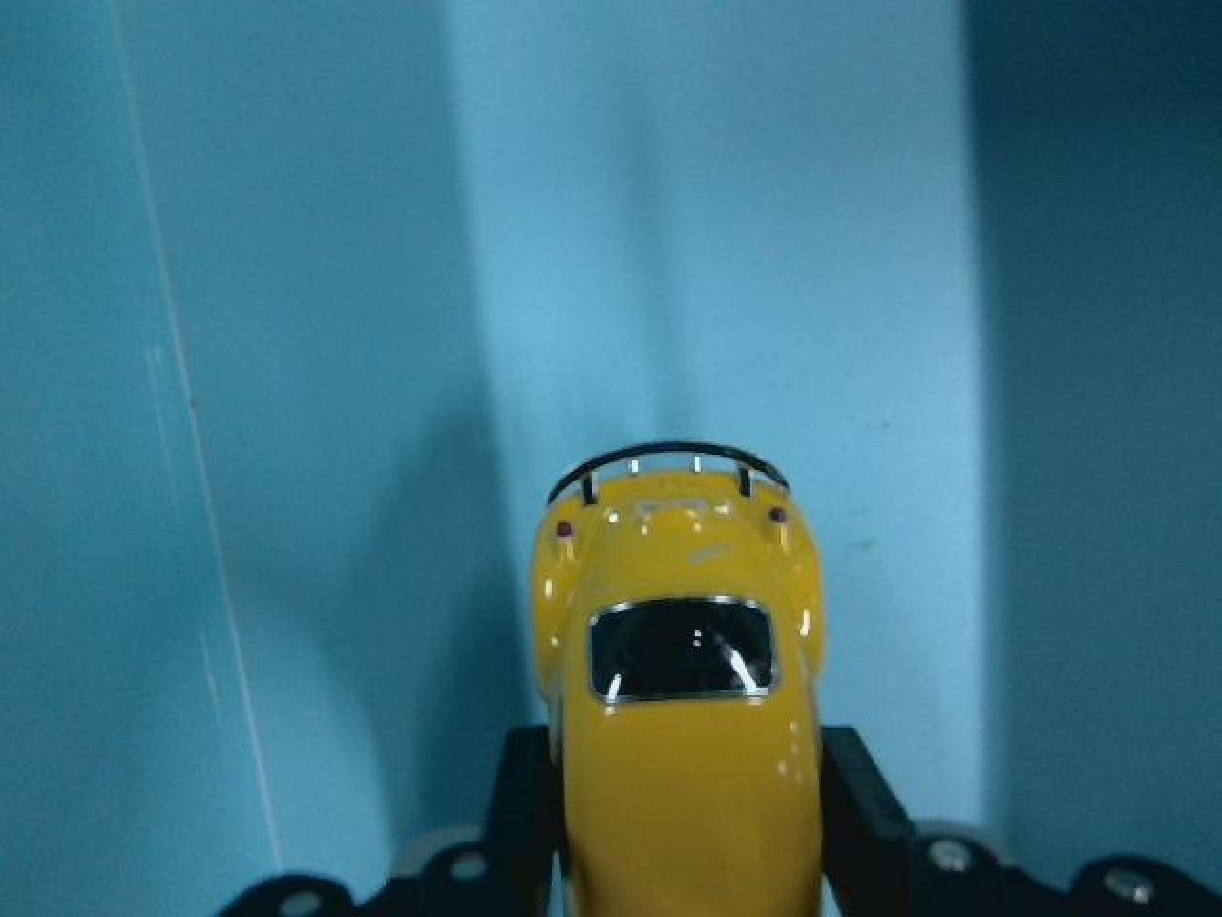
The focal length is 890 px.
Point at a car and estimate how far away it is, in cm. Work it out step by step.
Pixel: (676, 597)
Opposite edges: (537, 679), (816, 679)
Apparent size = 816 − 537 = 279 px
True size ≈ 4.6 cm
Distance from the camera = focal length × true size ÷ apparent size = 890 × 4.6 ÷ 279 = 14.7 cm
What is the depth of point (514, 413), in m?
0.175
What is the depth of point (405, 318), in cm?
17.1
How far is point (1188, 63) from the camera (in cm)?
16.7
